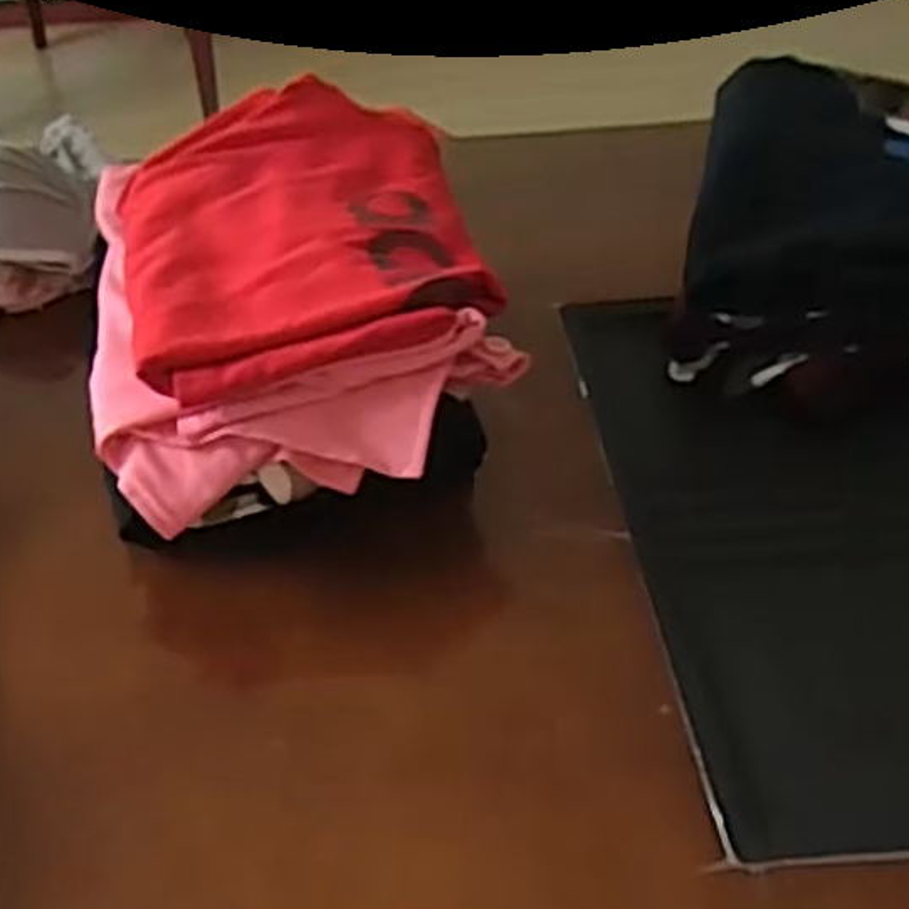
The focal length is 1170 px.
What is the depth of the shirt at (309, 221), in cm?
55.4
